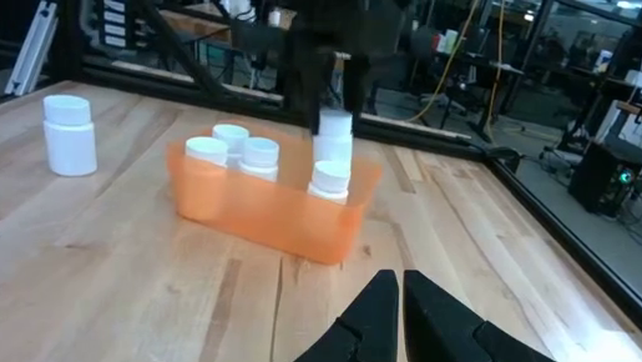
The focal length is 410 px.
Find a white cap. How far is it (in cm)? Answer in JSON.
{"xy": [67, 107], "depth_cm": 36.8}
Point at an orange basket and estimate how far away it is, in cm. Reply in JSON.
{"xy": [259, 210], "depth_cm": 36.3}
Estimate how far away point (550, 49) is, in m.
4.148
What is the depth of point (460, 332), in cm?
7.1
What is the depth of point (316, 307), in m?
0.322
